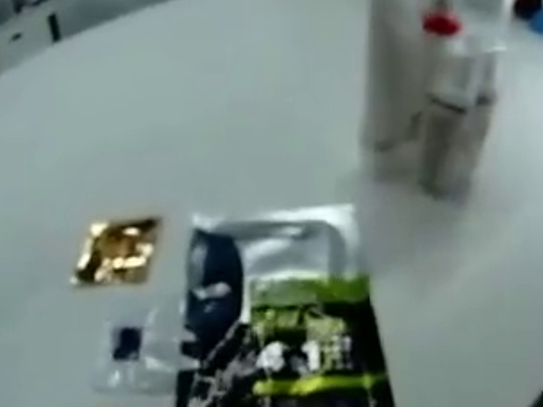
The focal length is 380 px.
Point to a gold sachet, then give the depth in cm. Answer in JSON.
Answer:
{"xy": [116, 250], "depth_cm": 26.9}

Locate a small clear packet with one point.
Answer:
[129, 350]

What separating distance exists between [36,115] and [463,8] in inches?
37.20

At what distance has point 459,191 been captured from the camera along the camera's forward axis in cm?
28.2

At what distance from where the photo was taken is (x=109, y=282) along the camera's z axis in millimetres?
248

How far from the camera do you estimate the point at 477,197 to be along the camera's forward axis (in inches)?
10.87

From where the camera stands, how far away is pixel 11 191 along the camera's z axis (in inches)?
13.95

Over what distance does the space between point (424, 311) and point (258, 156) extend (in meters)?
0.195

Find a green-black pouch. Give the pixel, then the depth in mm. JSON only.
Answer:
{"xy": [281, 350], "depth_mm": 196}

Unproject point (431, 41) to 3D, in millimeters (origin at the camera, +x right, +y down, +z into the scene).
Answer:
(111, -122, 242)

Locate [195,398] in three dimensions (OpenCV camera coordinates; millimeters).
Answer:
(-43, 102, 181)

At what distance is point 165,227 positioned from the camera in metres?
0.281

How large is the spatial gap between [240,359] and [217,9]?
2.631ft

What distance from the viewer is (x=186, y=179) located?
0.322 meters

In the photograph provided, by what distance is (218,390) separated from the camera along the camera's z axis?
0.601 feet

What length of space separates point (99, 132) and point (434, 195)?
364 mm

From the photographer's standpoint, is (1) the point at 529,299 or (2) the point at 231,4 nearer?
(1) the point at 529,299

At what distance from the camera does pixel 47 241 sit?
288mm

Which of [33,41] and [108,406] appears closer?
[108,406]
